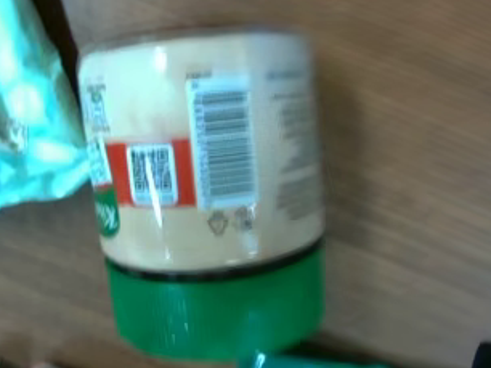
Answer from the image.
### Depth of the jar from the viewer? No need to be exact.
13cm

### Determine whether the jar is wider than 3cm. Yes or no?
yes

